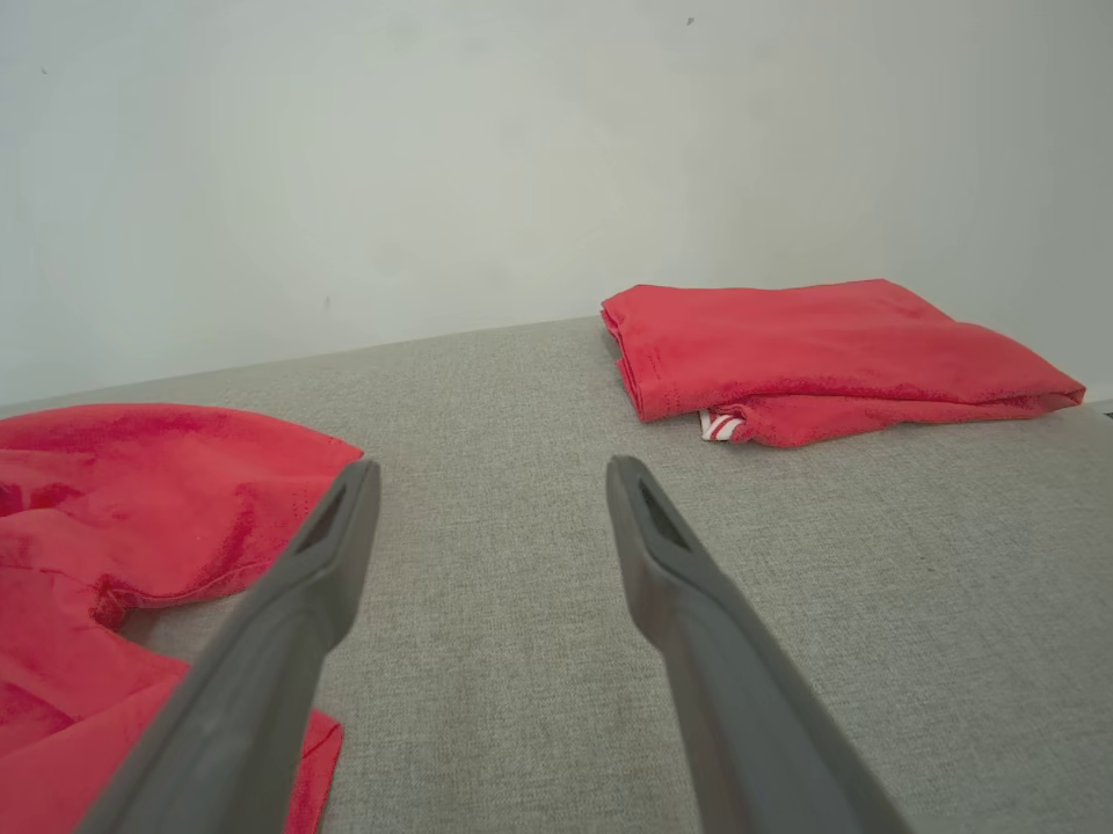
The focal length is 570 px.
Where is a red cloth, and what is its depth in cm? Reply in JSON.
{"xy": [829, 360], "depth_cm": 29.4}
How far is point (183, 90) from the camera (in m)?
0.499
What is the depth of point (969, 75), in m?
0.523
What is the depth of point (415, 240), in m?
0.578
